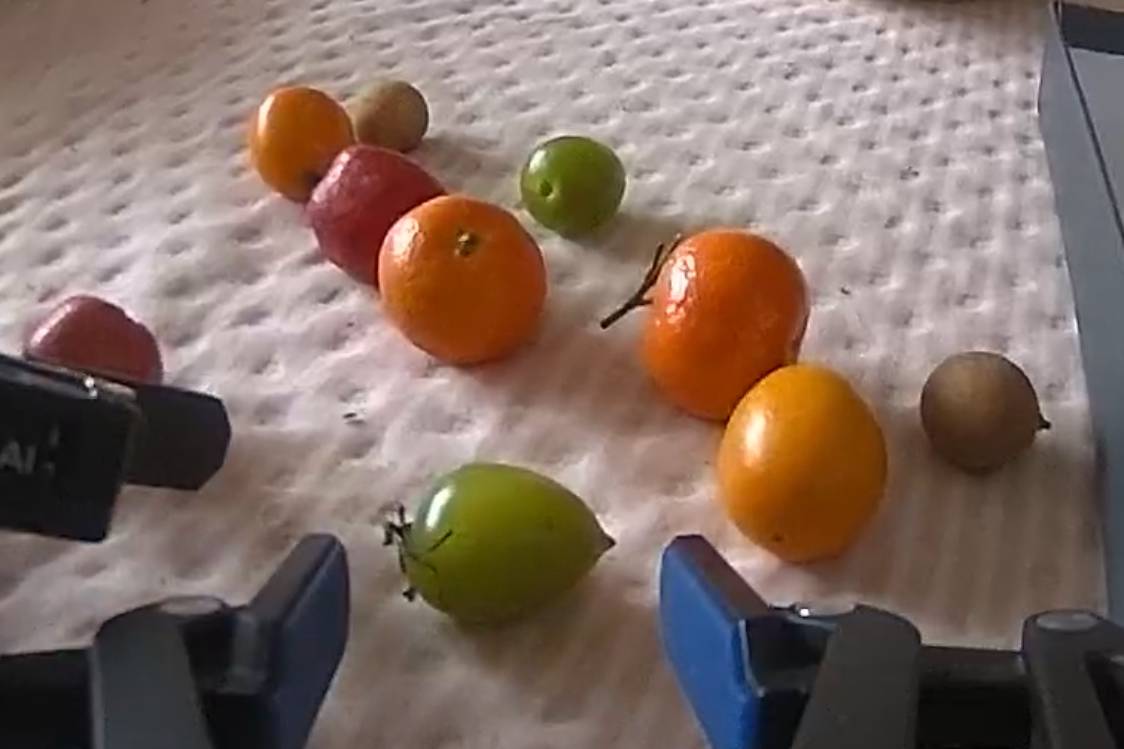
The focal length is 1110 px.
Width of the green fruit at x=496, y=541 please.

3.2 cm

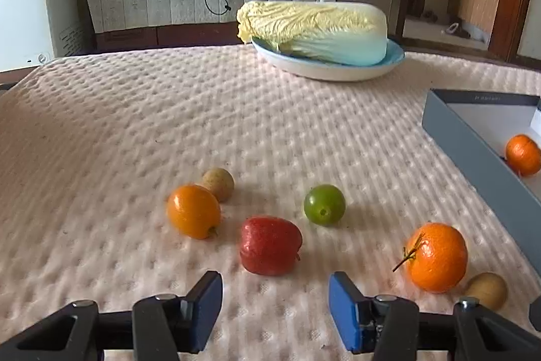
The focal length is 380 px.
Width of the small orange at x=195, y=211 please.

3.3 cm

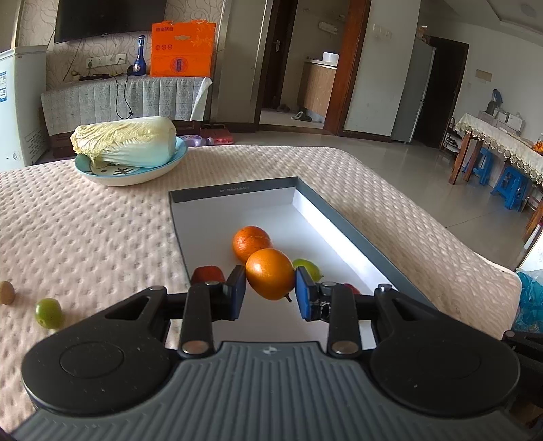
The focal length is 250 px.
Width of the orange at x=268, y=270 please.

2.7 cm

